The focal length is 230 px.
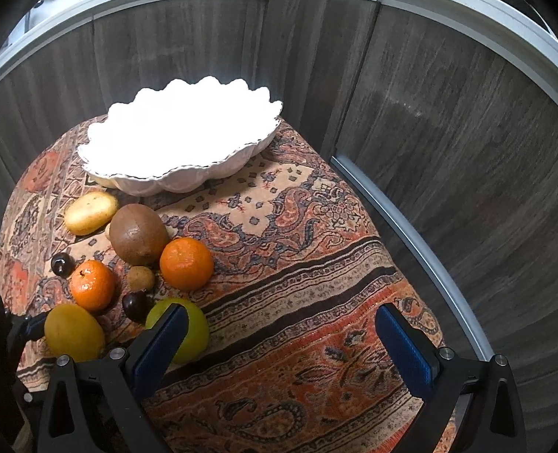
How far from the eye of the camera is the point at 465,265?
252 mm

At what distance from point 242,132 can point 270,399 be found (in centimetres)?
32.4

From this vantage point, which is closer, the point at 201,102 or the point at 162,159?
the point at 162,159

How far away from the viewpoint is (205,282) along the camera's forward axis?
0.179m

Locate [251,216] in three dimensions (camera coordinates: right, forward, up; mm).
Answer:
(-29, 242, 11)

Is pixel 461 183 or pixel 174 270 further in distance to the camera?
pixel 461 183

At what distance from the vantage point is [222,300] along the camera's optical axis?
183mm

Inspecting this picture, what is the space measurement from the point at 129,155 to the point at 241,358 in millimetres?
305

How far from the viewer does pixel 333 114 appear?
1.284ft

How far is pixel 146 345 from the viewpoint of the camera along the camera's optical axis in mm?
69

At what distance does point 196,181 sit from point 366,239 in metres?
0.183

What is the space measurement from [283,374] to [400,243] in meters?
0.314

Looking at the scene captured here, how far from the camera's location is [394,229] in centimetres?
36.6

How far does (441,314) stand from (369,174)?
29.0cm

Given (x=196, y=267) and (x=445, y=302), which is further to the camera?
(x=445, y=302)

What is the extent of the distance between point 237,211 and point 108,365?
20.3 centimetres

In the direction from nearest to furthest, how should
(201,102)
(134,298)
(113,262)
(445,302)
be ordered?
(134,298), (113,262), (445,302), (201,102)

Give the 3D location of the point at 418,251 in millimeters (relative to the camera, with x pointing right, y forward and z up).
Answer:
(234, 329, -40)

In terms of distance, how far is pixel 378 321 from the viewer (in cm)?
10.0

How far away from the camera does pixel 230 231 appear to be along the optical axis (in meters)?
0.228

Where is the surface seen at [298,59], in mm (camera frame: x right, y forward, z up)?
(42, 397, 365)

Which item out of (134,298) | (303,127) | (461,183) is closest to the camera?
(134,298)

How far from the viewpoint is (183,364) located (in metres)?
0.144
